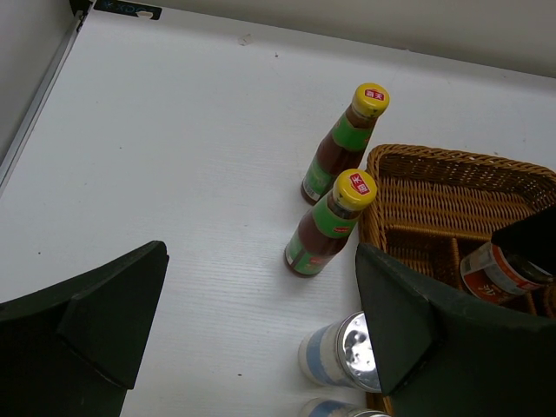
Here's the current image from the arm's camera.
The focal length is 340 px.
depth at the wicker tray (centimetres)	49.4
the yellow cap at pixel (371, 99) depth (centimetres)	31.2
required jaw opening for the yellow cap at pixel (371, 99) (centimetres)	3.1
